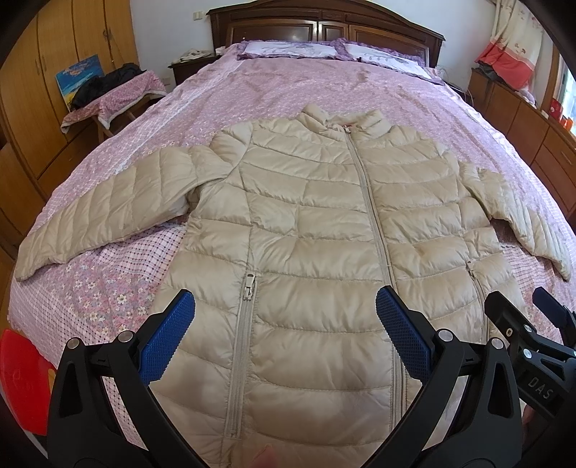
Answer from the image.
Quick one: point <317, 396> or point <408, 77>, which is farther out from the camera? point <408, 77>
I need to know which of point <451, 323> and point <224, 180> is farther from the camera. point <224, 180>
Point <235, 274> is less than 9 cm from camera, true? no
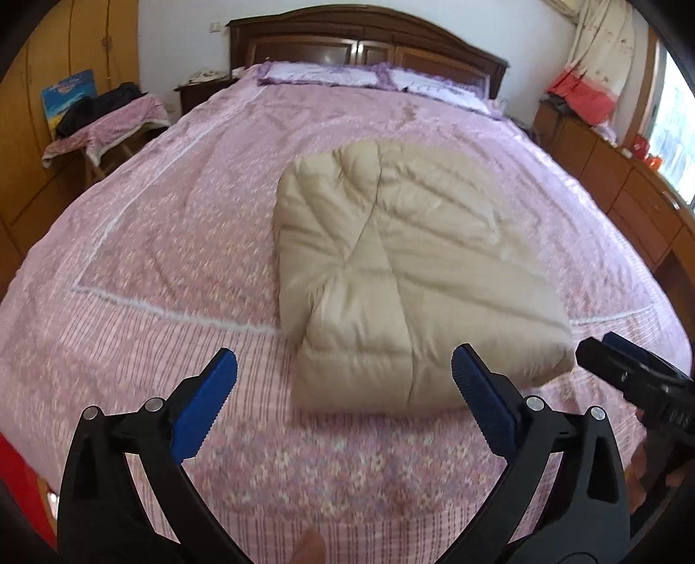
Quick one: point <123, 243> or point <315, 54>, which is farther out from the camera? point <315, 54>
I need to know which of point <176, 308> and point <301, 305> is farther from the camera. point <176, 308>
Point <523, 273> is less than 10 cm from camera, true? no
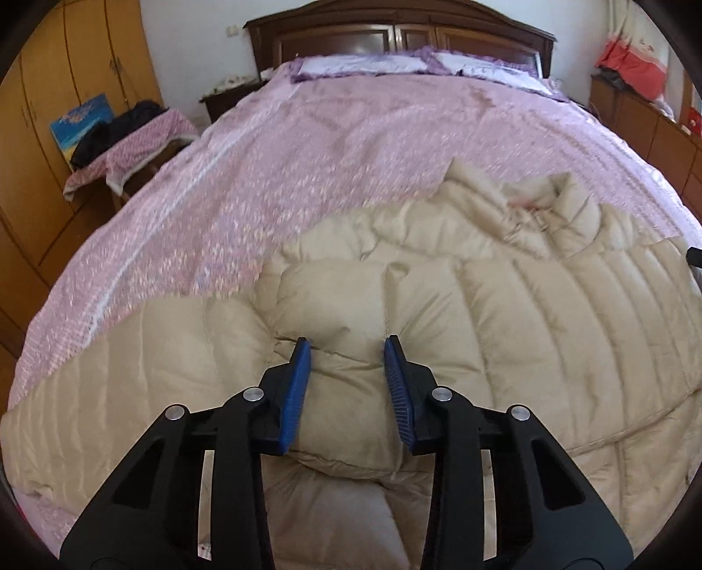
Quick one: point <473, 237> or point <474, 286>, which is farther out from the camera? point <473, 237>
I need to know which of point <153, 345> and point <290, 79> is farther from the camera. point <290, 79>
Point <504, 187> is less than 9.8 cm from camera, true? no
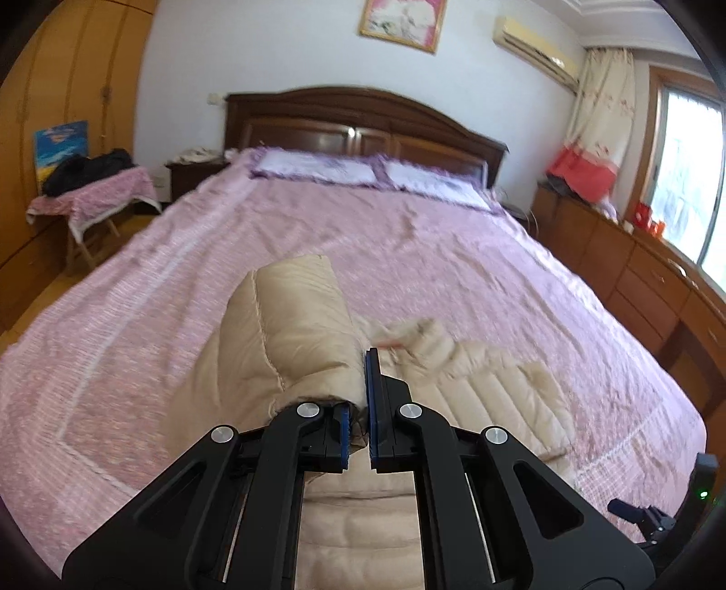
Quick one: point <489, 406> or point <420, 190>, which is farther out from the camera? point <420, 190>
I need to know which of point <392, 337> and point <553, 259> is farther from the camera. point <553, 259>
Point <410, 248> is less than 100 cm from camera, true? yes
